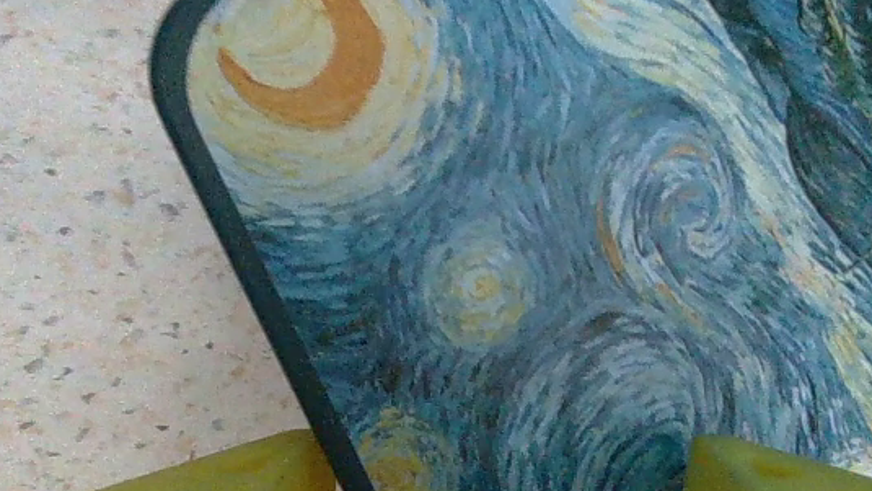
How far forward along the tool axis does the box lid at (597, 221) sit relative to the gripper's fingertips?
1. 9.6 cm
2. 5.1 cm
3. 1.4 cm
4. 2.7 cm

3

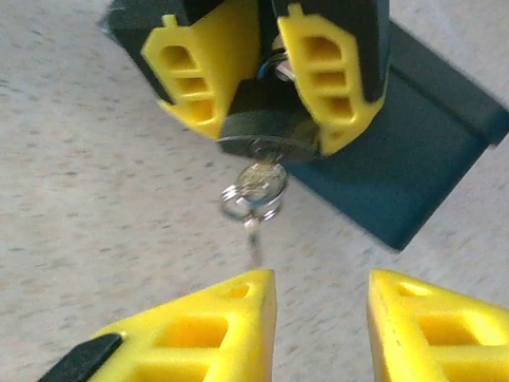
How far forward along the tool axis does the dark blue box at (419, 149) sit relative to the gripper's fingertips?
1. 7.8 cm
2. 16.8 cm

1

